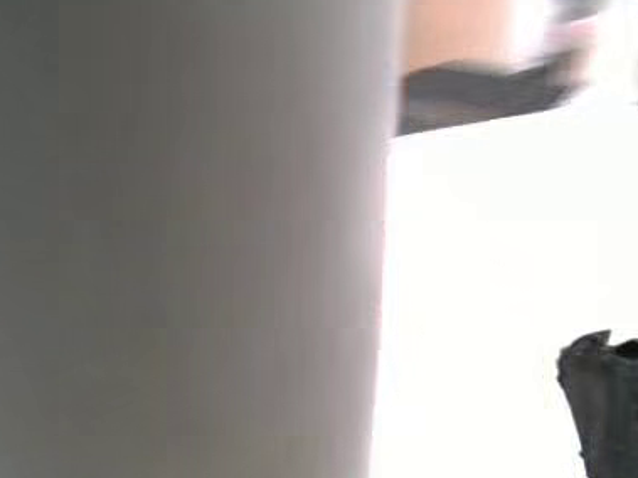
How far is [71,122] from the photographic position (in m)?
0.042

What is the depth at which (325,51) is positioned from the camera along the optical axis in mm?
53

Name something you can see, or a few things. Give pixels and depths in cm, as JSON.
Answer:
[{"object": "leg", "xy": [56, 285], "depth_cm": 4.4}]

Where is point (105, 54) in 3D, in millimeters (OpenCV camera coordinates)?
(-13, -11, 42)

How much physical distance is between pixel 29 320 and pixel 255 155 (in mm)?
20

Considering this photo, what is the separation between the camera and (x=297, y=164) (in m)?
0.053

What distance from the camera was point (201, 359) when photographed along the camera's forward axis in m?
0.051

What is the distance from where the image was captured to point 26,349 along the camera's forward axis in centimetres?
4.5

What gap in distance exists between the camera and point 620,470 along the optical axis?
82 millimetres

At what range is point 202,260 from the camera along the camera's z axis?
4.9 centimetres

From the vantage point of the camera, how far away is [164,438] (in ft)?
0.202

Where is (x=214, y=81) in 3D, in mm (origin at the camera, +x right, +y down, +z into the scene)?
(-7, -11, 46)
